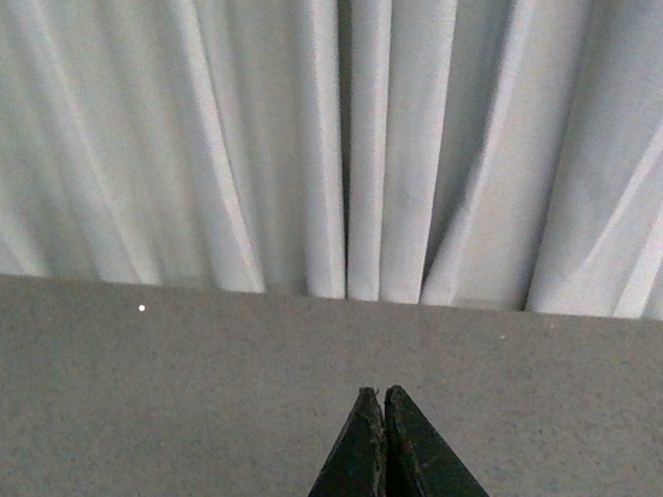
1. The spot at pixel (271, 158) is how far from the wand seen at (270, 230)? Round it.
no wand visible
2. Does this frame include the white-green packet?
no
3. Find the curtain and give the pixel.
(337, 100)
